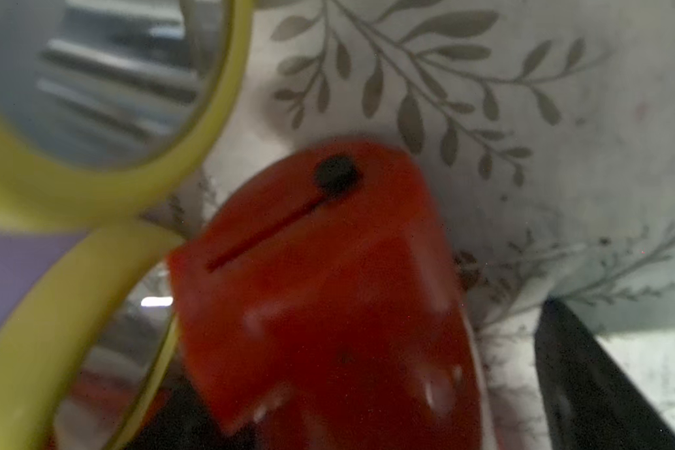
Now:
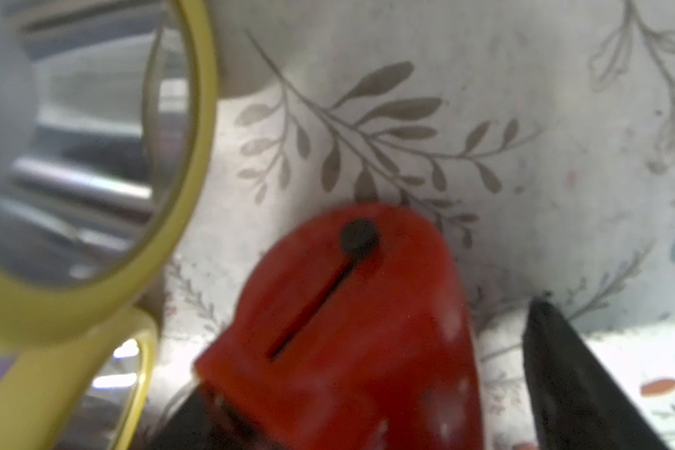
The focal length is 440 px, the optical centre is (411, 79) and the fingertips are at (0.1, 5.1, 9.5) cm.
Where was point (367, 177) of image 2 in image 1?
[411, 102]
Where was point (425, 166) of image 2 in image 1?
[476, 92]
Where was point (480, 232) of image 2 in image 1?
[533, 169]
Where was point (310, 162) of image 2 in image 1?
[350, 83]
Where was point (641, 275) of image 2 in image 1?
out of view
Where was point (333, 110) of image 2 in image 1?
[377, 24]
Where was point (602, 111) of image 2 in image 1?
out of view
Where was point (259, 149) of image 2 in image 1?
[296, 68]
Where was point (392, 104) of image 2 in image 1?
[441, 18]
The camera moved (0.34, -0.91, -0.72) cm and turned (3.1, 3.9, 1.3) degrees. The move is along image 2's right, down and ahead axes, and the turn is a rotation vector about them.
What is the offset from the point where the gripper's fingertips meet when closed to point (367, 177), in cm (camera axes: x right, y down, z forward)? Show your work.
Same point in image 1: (411, 102)
Lens distortion: small, but non-square pixels can throw off triangulation
Depth ≈ 8.1 cm
Right of the camera = (x - centre x) * depth / focal length = (367 - 411) * 8.1 / 440 = -0.8 cm
Down from the camera = (y - centre y) * depth / focal length = (177 - 79) * 8.1 / 440 = 1.8 cm
From the fingertips = (right, down, depth) - fingertips = (-0.8, 1.8, 8.1) - (0.1, 5.1, 9.5) = (-0.9, -3.3, -1.4) cm
Between the fingers? no
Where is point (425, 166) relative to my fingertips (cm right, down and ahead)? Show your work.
Same point in image 1: (476, 92)
Lens distortion: small, but non-square pixels can throw off triangulation
Depth ≈ 8.0 cm
Right of the camera = (x - centre x) * depth / focal length = (425 - 411) * 8.0 / 440 = 0.3 cm
Down from the camera = (y - centre y) * depth / focal length = (166 - 79) * 8.0 / 440 = 1.6 cm
From the fingertips = (right, down, depth) - fingertips = (0.3, 1.6, 8.0) - (0.1, 5.1, 9.5) = (0.2, -3.5, -1.5) cm
Between the fingers? no
